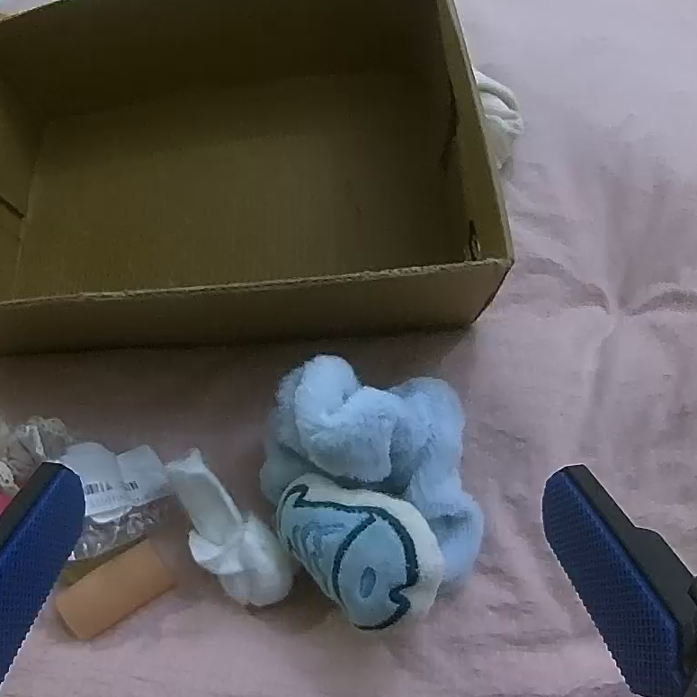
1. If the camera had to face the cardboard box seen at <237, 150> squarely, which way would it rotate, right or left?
left
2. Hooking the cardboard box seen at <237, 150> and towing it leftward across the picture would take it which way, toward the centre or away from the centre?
away from the centre
